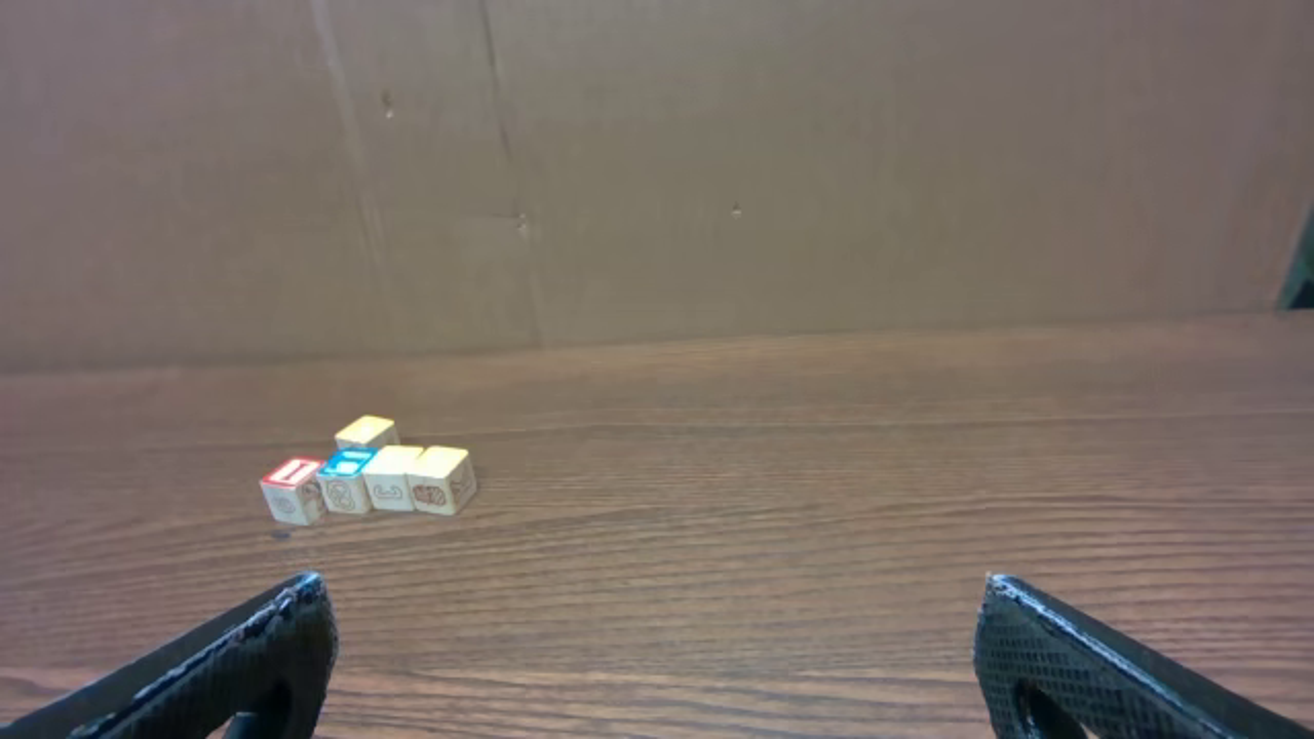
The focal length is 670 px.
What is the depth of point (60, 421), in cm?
59.6
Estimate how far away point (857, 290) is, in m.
0.60
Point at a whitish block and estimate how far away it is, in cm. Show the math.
Position in the image: (290, 485)
Endpoints: (290, 460), (294, 522)
Span in pixels = √((294 − 290)² + (522 − 460)²) = 62 px
Real span ≈ 3.9 cm
Distance from the camera = focal length × real span / span in pixels = 670 × 3.9 / 62 = 42.1 cm
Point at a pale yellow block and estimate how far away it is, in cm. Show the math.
Position in the image: (440, 479)
Endpoints: (433, 446), (450, 514)
Span in pixels = √((450 − 433)² + (514 − 446)²) = 70 px
Real span ≈ 4.5 cm
Distance from the camera = focal length × real span / span in pixels = 670 × 4.5 / 70 = 43.1 cm
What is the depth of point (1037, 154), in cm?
53.5
